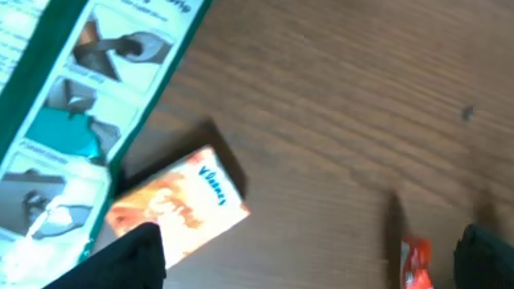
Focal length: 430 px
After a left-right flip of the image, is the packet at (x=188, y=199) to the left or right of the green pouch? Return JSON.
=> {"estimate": "left"}
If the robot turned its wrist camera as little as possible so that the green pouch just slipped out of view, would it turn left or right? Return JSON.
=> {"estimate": "right"}
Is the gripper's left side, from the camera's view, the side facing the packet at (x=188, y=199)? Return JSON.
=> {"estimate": "yes"}
